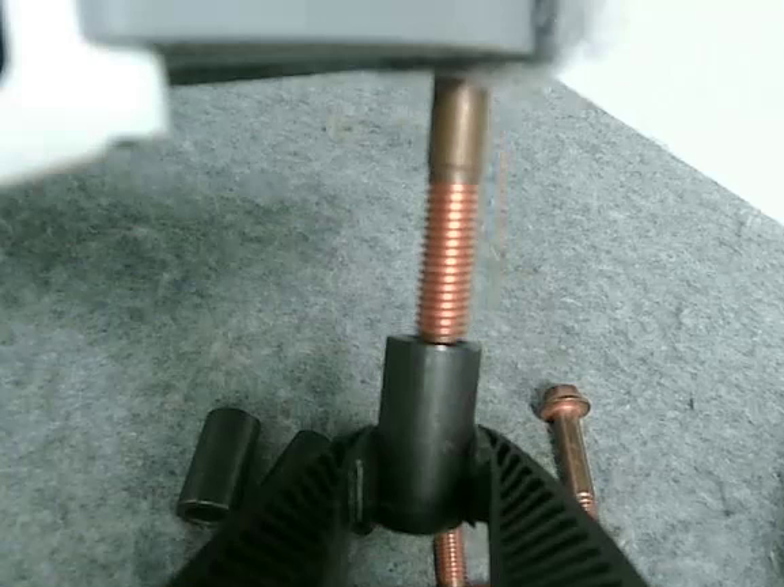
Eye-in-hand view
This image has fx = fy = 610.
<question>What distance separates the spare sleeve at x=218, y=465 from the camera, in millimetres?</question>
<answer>187 millimetres.</answer>
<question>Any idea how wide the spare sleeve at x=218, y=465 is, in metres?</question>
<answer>0.019 metres.</answer>
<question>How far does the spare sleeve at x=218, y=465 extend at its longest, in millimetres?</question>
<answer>36 millimetres.</answer>
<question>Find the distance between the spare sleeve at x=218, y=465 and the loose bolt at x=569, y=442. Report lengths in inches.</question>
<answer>5.0 inches.</answer>
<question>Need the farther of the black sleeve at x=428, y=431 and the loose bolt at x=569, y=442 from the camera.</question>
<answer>The loose bolt.</answer>
